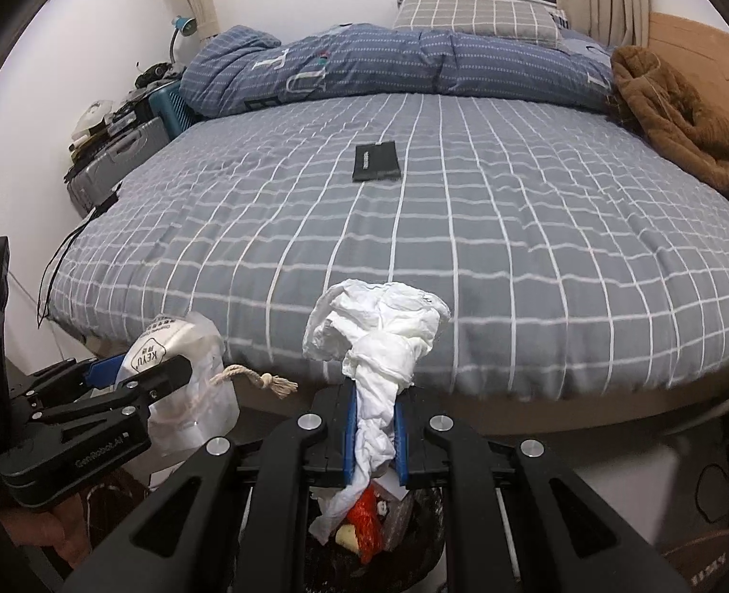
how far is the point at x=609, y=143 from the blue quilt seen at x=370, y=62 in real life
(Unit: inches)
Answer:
26.8 inches.
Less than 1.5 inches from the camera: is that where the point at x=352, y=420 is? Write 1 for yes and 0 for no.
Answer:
0
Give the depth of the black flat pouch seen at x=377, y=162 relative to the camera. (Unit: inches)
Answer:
14.3 inches.
